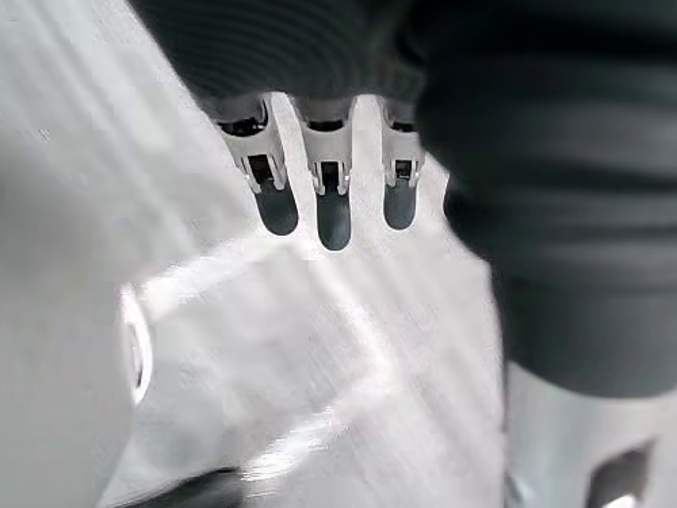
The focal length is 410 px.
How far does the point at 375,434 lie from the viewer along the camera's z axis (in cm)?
55.2

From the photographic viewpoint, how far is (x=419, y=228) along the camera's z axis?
629mm

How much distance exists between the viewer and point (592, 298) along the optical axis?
2.32 inches

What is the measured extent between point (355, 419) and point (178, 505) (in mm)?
237

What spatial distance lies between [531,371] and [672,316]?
0.077 feet

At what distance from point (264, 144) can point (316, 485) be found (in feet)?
1.663

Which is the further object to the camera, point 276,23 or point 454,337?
point 454,337

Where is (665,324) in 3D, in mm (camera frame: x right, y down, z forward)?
(48, 10, 56)

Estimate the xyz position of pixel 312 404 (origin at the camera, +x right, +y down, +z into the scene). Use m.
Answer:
(-0.036, 0.204, 0.538)

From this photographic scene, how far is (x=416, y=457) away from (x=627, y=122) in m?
0.605

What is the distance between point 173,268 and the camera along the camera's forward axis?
525mm

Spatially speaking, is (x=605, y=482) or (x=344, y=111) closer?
(x=605, y=482)

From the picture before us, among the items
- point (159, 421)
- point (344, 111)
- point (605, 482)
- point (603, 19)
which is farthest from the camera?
point (159, 421)

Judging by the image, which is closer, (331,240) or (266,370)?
(331,240)

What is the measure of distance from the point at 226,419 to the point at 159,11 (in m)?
0.508

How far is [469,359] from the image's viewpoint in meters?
0.613

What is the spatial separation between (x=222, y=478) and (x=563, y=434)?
1.704ft

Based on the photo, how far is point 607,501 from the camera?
0.074 metres

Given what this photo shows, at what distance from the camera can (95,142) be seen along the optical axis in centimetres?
52.8

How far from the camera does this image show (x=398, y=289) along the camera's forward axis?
23.70 inches

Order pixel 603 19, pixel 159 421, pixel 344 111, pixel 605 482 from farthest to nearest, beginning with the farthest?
pixel 159 421 → pixel 344 111 → pixel 605 482 → pixel 603 19

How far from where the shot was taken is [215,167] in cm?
56.6

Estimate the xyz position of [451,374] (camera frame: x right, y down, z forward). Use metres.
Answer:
(0.173, 0.185, 0.600)
